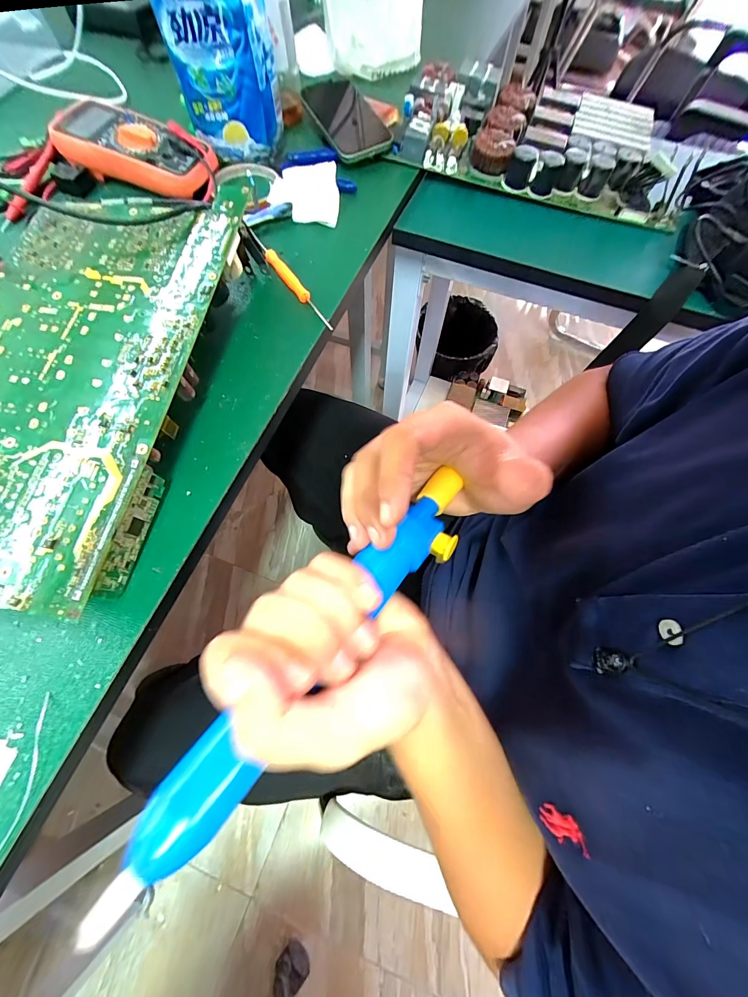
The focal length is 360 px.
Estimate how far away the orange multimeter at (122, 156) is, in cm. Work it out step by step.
Edges: (52, 119), (208, 181)
True span ≈ 19.5 cm
Apparent span = √((208 − 52)² + (181 − 119)²) = 168 px
Depth = focal length × true span ÷ apparent span = 360 × 19.5 ÷ 168 = 41.8 cm
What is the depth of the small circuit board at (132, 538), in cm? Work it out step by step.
Edges: (152, 468), (99, 595)
True span ≈ 9.5 cm
Apparent span = √((152 − 99)² + (595 − 468)²) = 138 px
Depth = focal length × true span ÷ apparent span = 360 × 9.5 ÷ 138 = 24.8 cm
